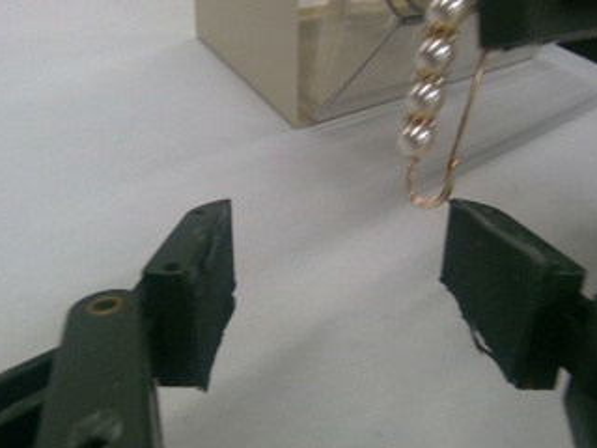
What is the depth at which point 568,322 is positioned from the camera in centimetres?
7.2

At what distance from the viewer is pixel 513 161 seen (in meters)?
0.243

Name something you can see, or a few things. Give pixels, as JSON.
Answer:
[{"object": "pearl pin", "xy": [426, 88]}]

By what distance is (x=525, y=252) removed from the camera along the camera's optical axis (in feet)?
0.252

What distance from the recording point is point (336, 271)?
0.167 metres

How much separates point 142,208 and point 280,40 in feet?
0.373

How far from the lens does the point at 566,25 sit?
4.12 inches

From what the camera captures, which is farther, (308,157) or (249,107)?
(249,107)

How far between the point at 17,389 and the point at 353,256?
0.131 m

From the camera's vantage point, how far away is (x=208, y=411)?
0.403ft

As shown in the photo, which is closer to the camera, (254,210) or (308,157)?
(254,210)

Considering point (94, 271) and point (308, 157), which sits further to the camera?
point (308, 157)

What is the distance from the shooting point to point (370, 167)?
21.9 cm

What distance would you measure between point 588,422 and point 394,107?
0.754ft

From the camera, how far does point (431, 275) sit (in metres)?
0.173

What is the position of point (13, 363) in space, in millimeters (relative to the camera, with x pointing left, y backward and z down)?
(88, -124, 43)

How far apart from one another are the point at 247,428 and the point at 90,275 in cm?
8.0

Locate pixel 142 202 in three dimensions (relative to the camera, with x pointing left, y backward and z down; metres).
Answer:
(0.069, -0.178, -0.009)
